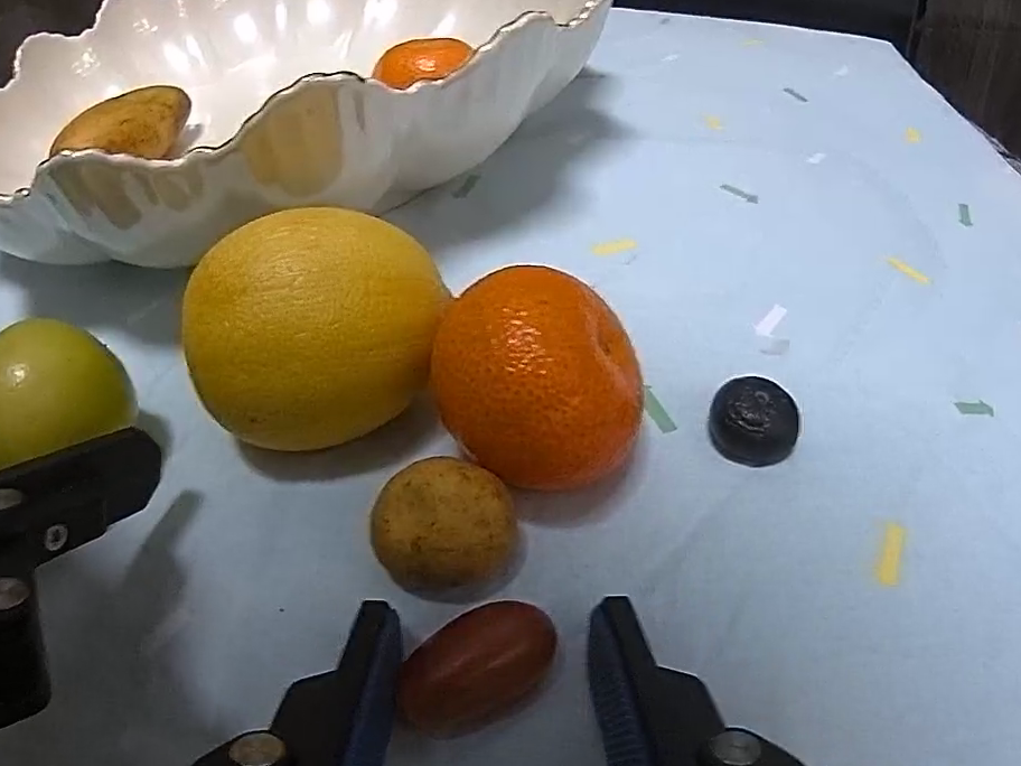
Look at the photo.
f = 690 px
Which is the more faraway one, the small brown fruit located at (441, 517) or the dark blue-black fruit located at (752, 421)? the dark blue-black fruit
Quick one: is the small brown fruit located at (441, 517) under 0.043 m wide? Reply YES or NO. YES
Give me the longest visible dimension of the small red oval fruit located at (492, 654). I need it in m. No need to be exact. 0.03 m
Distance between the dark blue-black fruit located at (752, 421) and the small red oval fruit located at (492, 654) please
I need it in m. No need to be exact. 0.08 m
